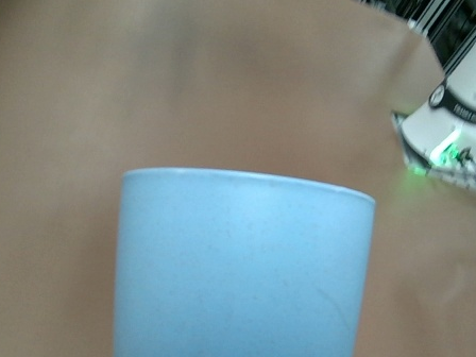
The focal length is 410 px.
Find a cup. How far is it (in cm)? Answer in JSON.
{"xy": [242, 266], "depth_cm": 9.8}
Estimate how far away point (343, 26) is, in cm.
120.2
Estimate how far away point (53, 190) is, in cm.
54.6
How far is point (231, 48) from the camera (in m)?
0.907
